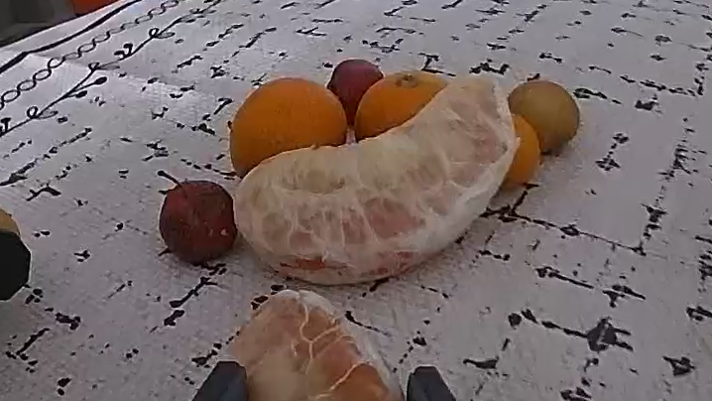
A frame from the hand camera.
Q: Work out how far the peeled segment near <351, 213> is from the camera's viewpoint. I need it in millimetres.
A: Approximately 203 millimetres.
